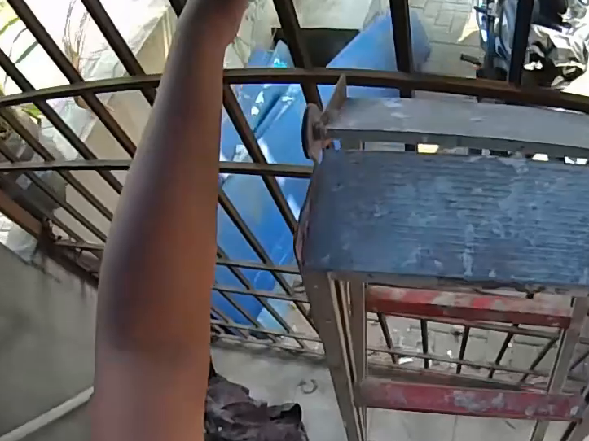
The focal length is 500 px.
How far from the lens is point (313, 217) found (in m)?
0.380

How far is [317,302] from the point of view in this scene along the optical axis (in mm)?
392

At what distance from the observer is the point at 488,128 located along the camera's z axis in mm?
394

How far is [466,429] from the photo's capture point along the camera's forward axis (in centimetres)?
150.1

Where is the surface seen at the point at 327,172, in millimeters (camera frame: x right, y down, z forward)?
(25, -38, 393)

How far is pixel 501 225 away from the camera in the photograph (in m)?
0.339

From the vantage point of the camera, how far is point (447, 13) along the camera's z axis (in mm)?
2909

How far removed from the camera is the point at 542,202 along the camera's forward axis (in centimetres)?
33.7

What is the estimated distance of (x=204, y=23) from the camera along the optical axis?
36.7 cm

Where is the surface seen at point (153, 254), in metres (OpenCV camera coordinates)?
(-0.093, 0.020, 0.322)

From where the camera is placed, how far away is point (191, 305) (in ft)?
1.092

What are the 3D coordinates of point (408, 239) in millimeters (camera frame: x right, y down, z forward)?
(81, 13, 354)
